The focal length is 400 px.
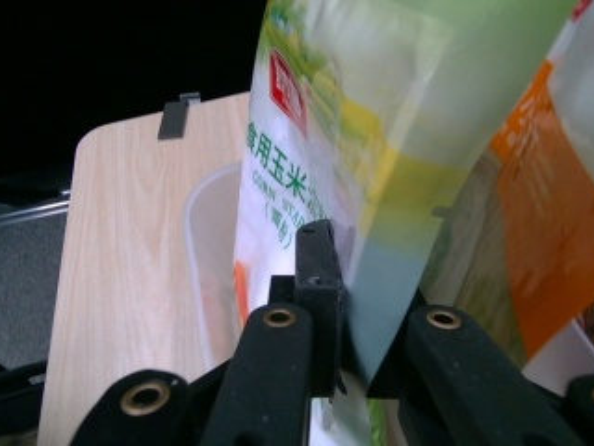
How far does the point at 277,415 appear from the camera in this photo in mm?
50

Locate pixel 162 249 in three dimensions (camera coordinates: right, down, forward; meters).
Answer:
(-0.094, 0.019, 0.282)

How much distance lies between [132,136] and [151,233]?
0.105 metres

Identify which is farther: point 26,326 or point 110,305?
point 26,326

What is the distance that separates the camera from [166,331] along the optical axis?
250 mm

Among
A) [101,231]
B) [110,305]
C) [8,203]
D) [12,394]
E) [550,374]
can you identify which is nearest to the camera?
[550,374]

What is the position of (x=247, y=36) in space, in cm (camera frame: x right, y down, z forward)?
(-9.5, -36.3, 78.2)

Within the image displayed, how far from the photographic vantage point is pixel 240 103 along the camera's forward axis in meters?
0.357

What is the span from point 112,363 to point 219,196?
0.131 metres

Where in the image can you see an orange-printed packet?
(554,214)

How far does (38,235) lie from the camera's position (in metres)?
1.098

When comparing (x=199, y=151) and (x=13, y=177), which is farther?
(x=13, y=177)

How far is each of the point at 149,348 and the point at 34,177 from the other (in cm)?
115.1

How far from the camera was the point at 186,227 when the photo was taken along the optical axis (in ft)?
0.585

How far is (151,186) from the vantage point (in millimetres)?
314

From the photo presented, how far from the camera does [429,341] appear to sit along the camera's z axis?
64 millimetres

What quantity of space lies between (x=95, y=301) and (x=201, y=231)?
0.127 metres

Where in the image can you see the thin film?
(387, 279)

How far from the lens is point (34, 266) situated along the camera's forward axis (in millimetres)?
1042
